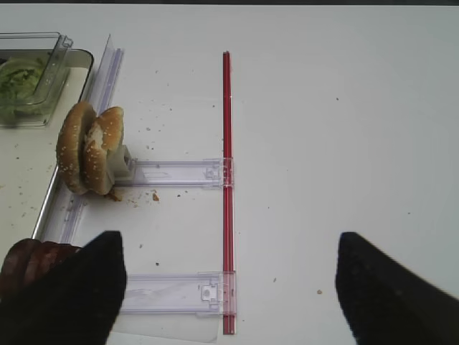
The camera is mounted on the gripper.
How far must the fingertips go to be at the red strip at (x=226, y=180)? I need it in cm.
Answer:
28.4 cm
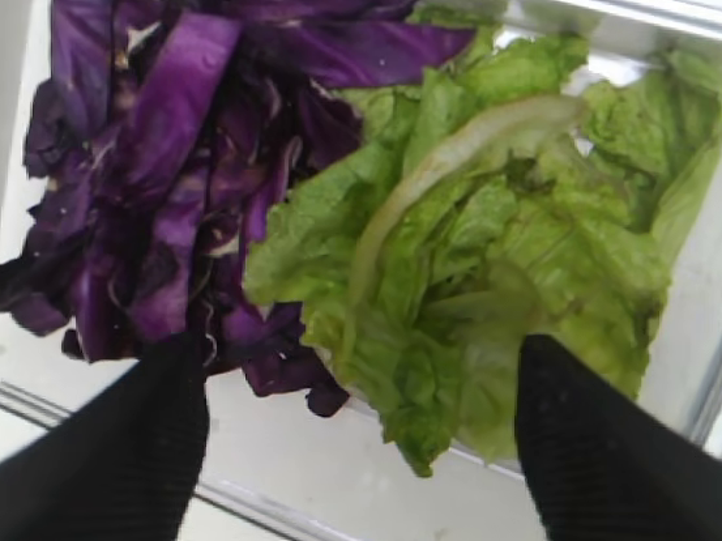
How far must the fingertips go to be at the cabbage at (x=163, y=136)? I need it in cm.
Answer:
9.2 cm
